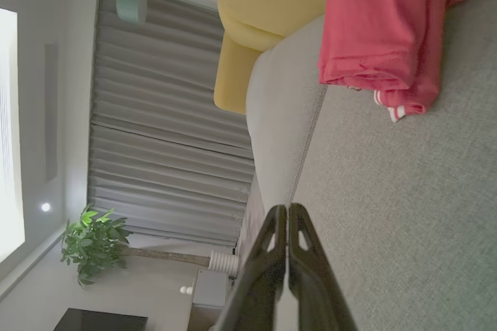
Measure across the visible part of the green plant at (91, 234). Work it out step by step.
Actual span ≈ 66.2 cm
Edges: (81, 213), (107, 268)
Apparent span = √((107 - 81)² + (268 - 213)²) = 61 px
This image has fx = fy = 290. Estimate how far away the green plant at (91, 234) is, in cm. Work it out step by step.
Distance from the camera = focal length × actual span / apparent span = 290 × 66.2 / 61 = 314.7 cm
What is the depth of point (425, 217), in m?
0.165
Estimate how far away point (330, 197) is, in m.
0.286
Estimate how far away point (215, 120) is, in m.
3.650
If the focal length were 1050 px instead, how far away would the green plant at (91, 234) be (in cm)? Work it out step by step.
Distance from the camera = focal length × actual span / apparent span = 1050 × 66.2 / 61 = 1139.5 cm
